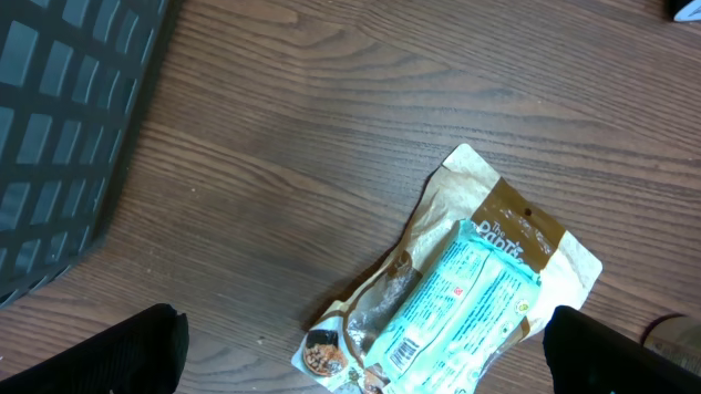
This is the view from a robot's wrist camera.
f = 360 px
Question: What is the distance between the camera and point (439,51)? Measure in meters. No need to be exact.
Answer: The camera is 0.29 m from point (439,51).

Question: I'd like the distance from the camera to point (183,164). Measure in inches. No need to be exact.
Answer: 12 in.

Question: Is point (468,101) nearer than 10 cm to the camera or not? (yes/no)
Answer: no

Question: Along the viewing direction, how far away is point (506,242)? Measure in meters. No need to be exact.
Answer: It's about 0.28 m away.

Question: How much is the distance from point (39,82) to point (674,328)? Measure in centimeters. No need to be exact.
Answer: Around 46 cm.

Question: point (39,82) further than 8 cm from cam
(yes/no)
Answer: yes

